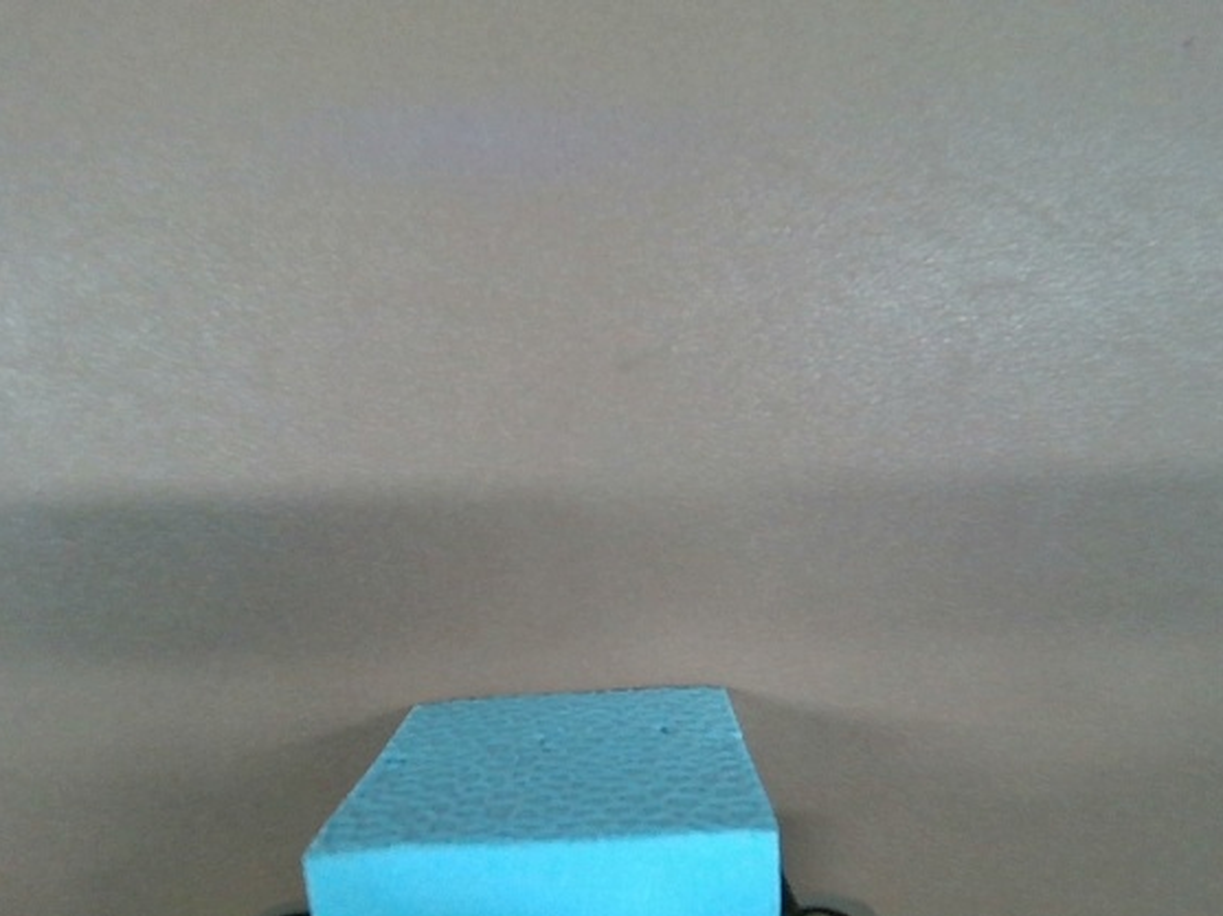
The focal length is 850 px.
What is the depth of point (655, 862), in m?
0.101
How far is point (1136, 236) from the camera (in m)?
0.153
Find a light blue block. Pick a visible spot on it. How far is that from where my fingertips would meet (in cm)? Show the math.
Where the fingertips would meet: pixel (577, 840), depth ≈ 16.4 cm
Light blue block: pixel (587, 824), depth ≈ 10.4 cm
Forward = object depth - fingertip depth = 10.4 - 16.4 = -6.0 cm
Right of the fingertips ≈ 0.5 cm
Down from the fingertips ≈ -2.4 cm
Total distance = √(forward² + right² + down²) = √((-6.0)² + 0.5² + (-2.4)²) = 6.5 cm
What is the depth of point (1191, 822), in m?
0.165
